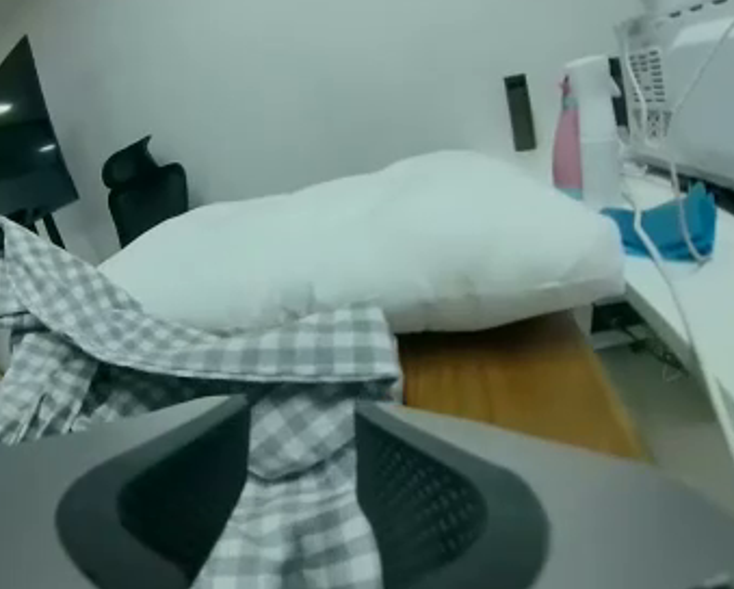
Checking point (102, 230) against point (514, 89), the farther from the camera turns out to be point (102, 230).
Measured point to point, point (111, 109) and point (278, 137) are 88.1 centimeters apart.
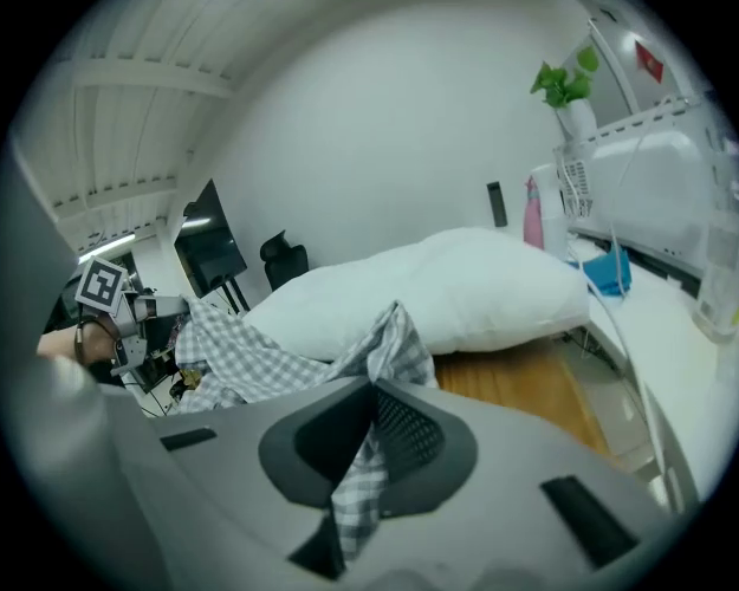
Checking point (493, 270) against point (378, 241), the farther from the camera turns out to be point (378, 241).
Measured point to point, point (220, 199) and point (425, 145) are 196.1 centimeters apart.
